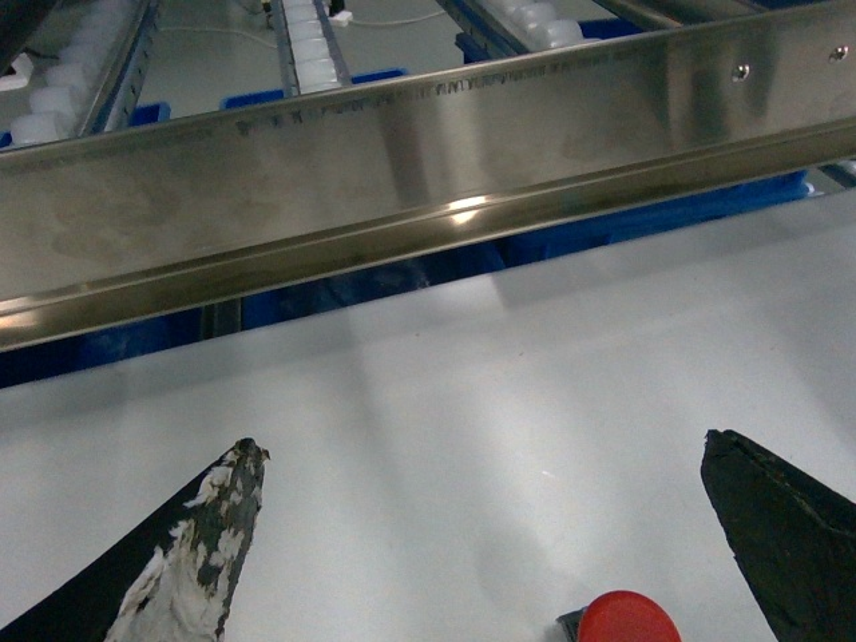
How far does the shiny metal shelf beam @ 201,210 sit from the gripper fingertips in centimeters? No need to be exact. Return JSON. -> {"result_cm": 19}
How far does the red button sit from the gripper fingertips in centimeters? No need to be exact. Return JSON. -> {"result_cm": 14}
